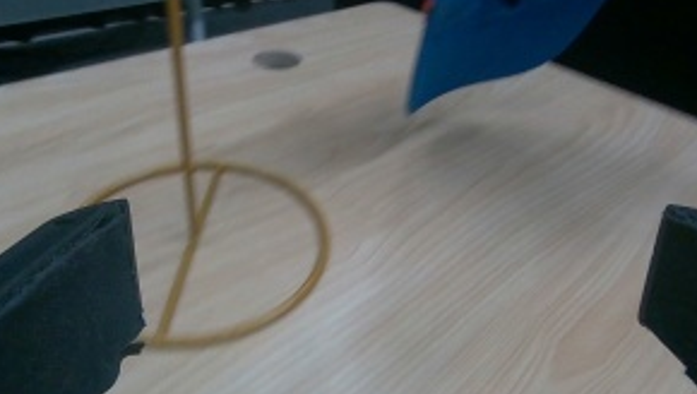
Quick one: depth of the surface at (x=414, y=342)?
26.8 centimeters
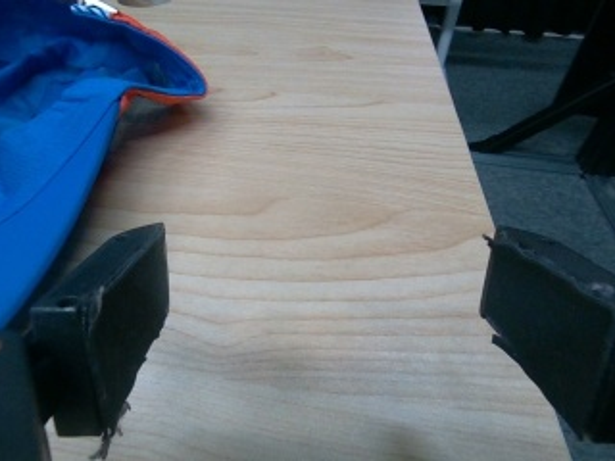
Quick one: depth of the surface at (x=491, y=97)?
155.9 centimeters
